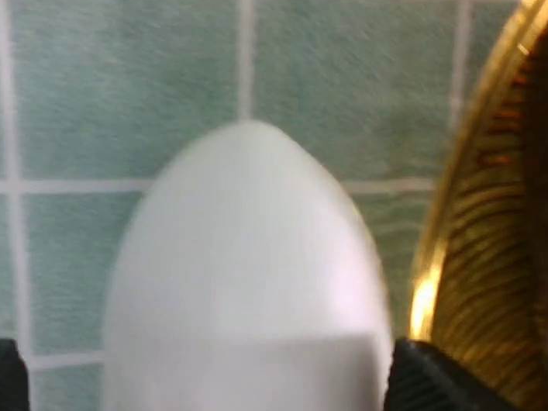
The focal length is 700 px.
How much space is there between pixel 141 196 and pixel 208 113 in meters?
0.023

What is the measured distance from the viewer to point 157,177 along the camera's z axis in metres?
0.149

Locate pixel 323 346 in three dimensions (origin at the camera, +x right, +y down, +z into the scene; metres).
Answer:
(0.008, 0.024, 0.120)

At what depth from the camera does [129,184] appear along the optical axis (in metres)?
0.148

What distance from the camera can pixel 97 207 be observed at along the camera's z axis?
147mm

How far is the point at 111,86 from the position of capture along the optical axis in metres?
0.141

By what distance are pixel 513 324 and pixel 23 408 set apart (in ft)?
0.386

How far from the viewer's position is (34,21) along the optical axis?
0.134 metres

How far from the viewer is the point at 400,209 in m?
0.164

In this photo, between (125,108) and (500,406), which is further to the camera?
(125,108)

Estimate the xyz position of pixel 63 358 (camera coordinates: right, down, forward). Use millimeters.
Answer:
(-48, 35, 154)

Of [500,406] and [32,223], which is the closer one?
[500,406]

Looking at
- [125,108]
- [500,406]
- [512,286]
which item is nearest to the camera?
[500,406]

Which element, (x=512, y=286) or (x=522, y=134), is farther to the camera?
(x=512, y=286)

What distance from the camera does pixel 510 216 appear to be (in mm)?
165

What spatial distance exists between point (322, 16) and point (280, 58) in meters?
0.012

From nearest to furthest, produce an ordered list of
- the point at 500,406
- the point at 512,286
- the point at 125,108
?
the point at 500,406, the point at 125,108, the point at 512,286

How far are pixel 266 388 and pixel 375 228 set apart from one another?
2.27 inches

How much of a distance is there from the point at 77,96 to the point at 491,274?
0.102m

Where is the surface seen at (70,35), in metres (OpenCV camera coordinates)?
(-0.040, -0.034, 0.137)

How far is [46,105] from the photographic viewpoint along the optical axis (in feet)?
0.457

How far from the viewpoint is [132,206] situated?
149mm
